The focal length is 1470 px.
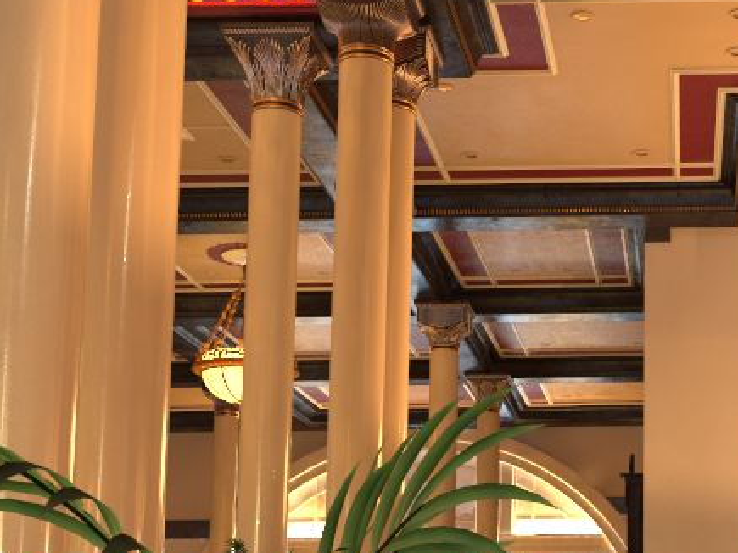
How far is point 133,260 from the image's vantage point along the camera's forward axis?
5946mm

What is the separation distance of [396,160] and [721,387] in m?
5.72

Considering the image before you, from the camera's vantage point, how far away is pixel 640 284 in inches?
715

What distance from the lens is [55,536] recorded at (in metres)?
4.93

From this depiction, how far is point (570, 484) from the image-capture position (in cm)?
2607

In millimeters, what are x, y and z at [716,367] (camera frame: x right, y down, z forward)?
(3608, 899, 15233)

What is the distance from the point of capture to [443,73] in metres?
12.0

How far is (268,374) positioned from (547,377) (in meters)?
12.1

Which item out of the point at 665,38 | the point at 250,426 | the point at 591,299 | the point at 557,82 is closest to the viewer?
the point at 250,426

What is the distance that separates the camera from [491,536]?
21.7m

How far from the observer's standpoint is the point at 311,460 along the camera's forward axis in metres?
27.2

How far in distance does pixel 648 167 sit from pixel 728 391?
2570 millimetres

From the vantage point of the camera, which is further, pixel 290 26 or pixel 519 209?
pixel 519 209

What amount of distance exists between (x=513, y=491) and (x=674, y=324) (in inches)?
566

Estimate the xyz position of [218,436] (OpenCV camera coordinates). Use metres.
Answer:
(-2.20, 2.42, 22.96)

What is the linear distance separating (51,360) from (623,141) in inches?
377

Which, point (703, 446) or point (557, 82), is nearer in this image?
point (557, 82)

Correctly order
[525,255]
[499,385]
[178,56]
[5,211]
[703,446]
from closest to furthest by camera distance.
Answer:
1. [5,211]
2. [178,56]
3. [703,446]
4. [525,255]
5. [499,385]

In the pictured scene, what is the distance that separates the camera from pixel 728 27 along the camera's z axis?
11.5 m

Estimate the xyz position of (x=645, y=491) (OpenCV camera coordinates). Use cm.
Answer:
(284, 218, 1502)

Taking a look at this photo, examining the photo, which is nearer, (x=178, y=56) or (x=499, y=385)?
(x=178, y=56)

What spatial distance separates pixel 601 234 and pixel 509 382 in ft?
20.5

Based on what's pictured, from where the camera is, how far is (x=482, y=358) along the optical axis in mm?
21673
